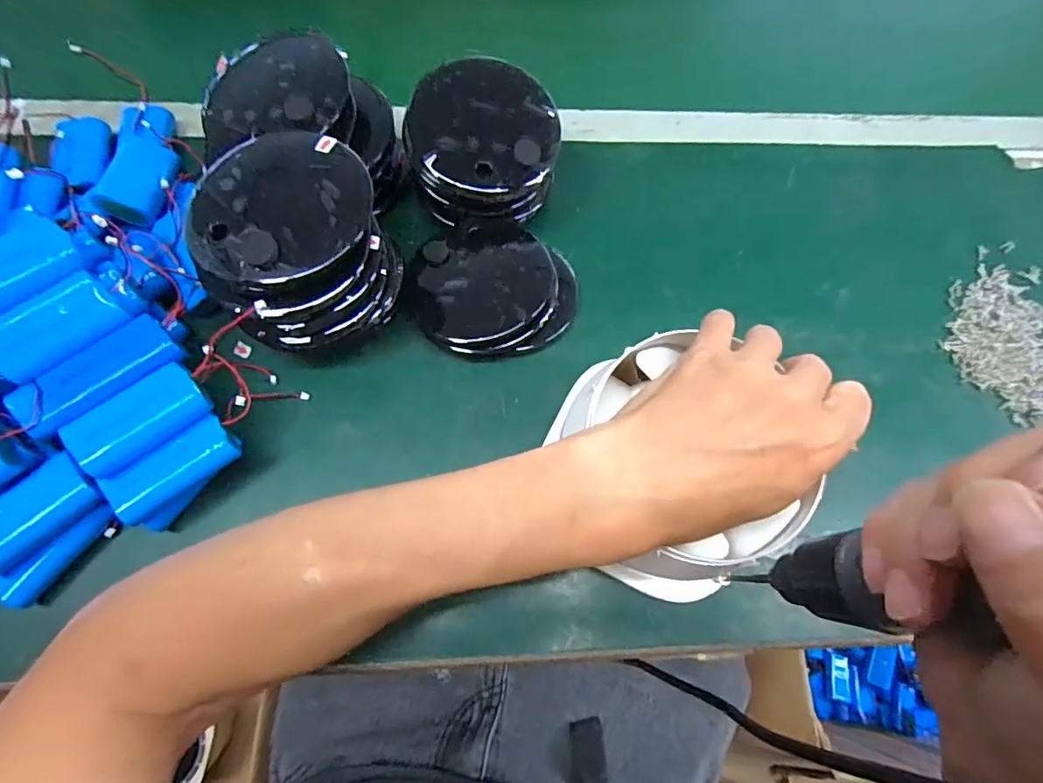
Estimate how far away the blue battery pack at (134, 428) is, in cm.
27.6
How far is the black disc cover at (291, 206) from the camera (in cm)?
29.5
